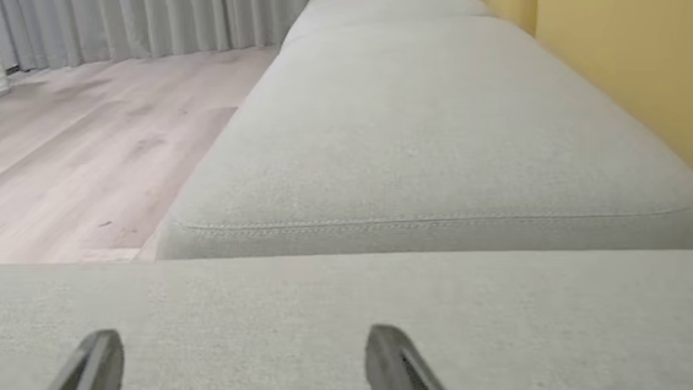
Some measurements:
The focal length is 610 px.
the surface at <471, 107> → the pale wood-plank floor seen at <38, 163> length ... 168.3 centimeters
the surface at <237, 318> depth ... 35.5 centimeters
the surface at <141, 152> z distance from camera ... 198.5 centimeters
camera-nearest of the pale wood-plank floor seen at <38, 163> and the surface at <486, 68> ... the surface at <486, 68>
